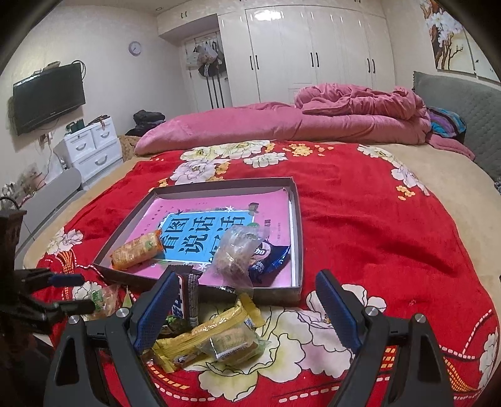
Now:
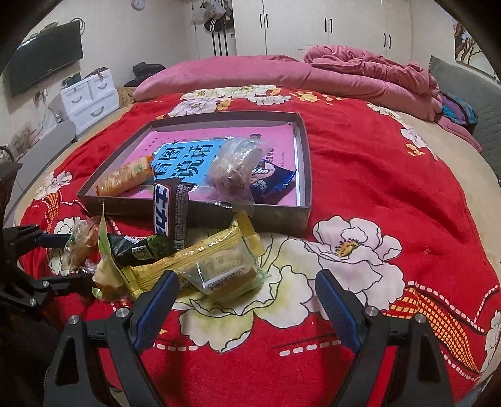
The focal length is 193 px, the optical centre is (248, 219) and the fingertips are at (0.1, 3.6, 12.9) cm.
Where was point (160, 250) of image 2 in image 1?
[179, 327]
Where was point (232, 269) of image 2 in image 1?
[238, 344]
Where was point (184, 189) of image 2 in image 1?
[194, 278]
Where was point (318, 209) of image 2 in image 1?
[311, 279]
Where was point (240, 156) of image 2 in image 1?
[238, 249]
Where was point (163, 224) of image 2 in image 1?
[179, 304]
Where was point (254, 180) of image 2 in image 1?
[253, 262]
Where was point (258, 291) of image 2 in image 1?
[260, 355]
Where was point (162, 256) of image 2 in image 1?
[180, 332]
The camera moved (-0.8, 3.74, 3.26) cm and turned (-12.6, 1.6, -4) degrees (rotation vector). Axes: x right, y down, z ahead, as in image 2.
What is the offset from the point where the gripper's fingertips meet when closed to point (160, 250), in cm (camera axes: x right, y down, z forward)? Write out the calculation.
In image 1: (179, 327)
Lens distortion: too large to triangulate
Depth by eye ≈ 12.9 cm
Right of the camera ≈ -6.4 cm
Down from the camera ≈ 2.3 cm
From the fingertips = (right, down, depth) - fingertips = (-6.4, 2.3, 12.9) - (0.1, 3.6, 12.9) = (-6.5, -1.3, 0.0) cm
Between the fingers? no
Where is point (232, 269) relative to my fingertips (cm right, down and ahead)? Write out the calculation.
In image 1: (238, 344)
Lens distortion: too large to triangulate
Depth by eye ≈ 11.3 cm
Right of the camera = (x - centre x) * depth / focal length = (232 - 248) * 11.3 / 193 = -0.9 cm
Down from the camera = (y - centre y) * depth / focal length = (269 - 219) * 11.3 / 193 = 2.9 cm
From the fingertips = (right, down, depth) - fingertips = (-0.9, 2.9, 11.3) - (0.1, 3.6, 12.9) = (-1.0, -0.7, -1.6) cm
Between the fingers? maybe
